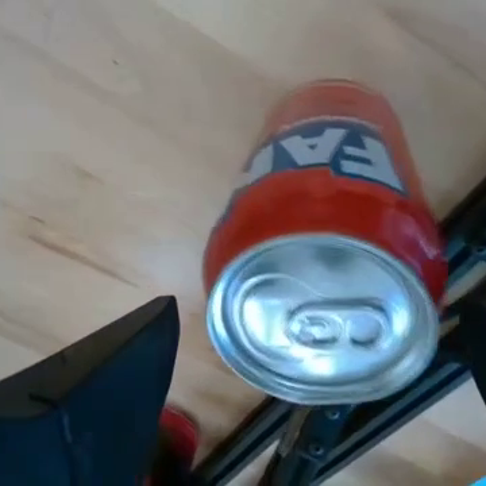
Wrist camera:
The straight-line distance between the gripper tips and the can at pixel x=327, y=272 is 1.8 cm.
